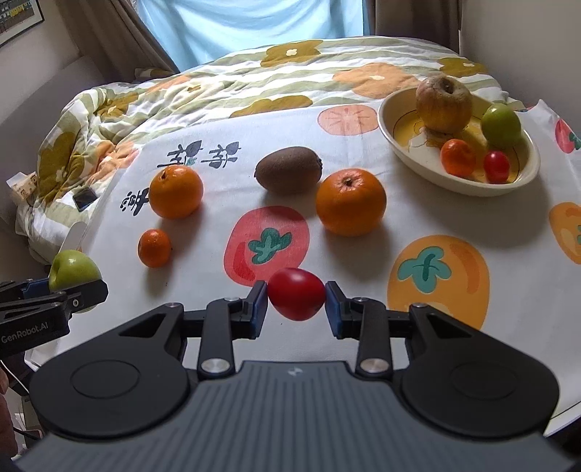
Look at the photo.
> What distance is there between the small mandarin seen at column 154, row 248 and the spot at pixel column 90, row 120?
1.057 metres
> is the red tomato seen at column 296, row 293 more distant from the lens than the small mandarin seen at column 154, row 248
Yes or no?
no
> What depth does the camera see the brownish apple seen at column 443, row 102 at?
0.239 metres
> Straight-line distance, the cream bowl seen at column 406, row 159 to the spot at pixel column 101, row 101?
1.320 metres
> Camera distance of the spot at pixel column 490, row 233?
0.200 metres
